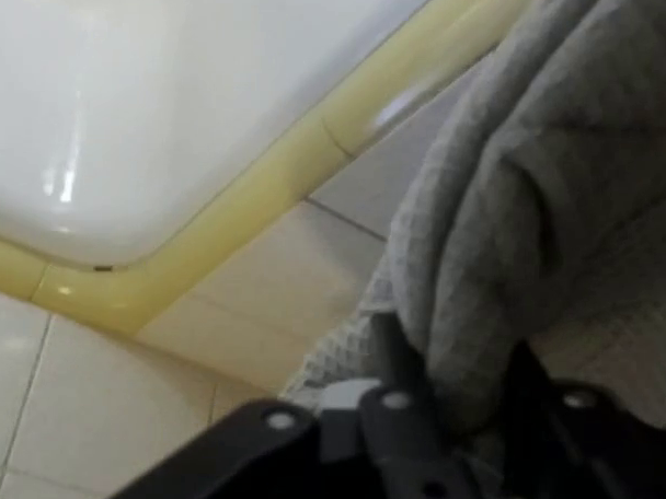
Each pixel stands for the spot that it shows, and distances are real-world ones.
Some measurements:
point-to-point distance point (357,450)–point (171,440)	36.3 centimetres
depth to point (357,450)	11.8 centimetres
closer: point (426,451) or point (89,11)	point (426,451)
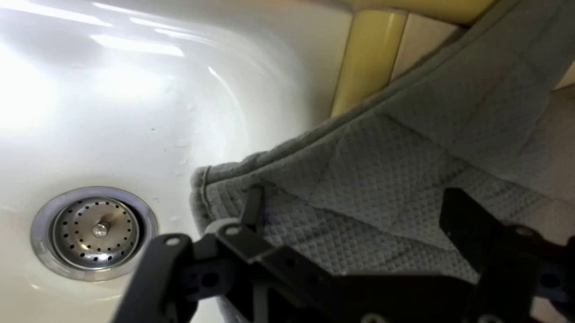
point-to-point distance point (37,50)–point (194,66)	11.7 centimetres
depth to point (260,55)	17.9 centimetres
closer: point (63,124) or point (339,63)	point (339,63)
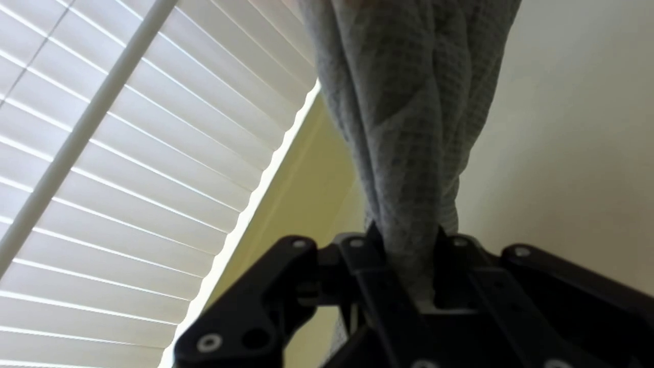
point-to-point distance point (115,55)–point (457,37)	21.3 centimetres
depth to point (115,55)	23.8 centimetres
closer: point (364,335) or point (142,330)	point (364,335)
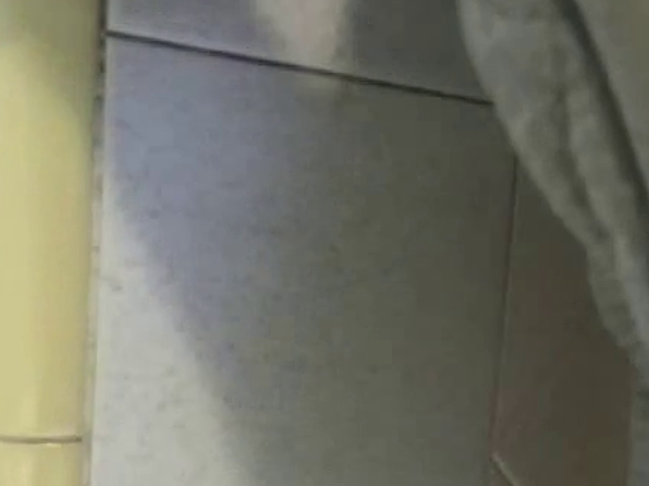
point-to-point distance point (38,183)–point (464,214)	10.0 centimetres
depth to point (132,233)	21.8 centimetres
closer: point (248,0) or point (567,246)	point (248,0)
